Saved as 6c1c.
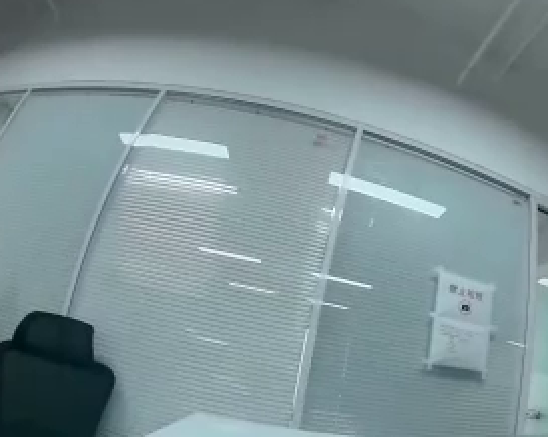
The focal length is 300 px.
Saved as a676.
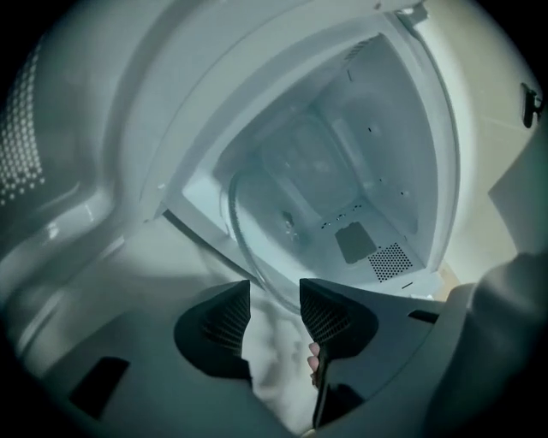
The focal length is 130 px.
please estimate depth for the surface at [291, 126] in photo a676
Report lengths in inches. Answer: ~9.6 in
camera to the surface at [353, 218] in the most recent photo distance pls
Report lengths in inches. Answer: ~12.1 in
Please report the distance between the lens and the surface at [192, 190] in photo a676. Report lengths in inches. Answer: ~3.9 in
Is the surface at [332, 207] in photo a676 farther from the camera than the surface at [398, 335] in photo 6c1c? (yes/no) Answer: no
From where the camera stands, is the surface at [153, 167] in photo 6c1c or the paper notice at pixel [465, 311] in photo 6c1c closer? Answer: the paper notice at pixel [465, 311] in photo 6c1c
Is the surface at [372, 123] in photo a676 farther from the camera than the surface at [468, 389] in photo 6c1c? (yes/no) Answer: no
